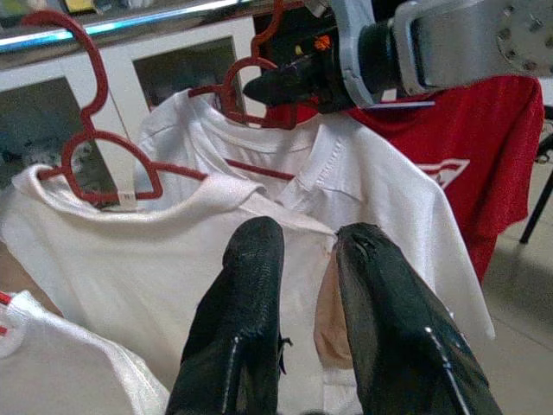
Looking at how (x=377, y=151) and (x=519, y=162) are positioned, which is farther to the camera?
(x=519, y=162)

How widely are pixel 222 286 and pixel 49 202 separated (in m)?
0.245

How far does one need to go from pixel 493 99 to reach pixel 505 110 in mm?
21

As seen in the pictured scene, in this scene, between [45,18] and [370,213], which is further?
[370,213]

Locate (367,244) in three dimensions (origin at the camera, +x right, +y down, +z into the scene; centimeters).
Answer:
(1.9, 0.8, 8.1)

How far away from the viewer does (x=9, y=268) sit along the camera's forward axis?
280 millimetres

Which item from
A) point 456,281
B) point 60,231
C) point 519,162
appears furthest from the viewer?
point 519,162

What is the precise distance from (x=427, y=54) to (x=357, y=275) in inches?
7.83

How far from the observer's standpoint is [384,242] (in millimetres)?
82

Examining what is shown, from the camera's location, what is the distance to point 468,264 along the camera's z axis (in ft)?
1.096

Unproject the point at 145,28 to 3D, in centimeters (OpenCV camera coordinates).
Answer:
(-10.1, -13.1, 25.5)

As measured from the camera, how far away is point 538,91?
43.5cm

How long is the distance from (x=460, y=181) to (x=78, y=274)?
0.496 m

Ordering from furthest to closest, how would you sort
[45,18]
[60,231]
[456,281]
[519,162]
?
[519,162] → [456,281] → [60,231] → [45,18]

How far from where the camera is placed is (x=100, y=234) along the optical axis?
261 millimetres

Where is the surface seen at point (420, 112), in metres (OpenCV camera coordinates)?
(0.184, -0.127, 0.473)

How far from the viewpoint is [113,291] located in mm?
291

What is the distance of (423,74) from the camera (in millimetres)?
232

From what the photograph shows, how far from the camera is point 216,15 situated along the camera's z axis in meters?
0.283

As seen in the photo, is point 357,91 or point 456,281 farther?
point 456,281

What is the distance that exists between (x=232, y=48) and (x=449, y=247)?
723 mm

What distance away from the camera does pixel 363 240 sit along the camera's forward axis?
0.083m
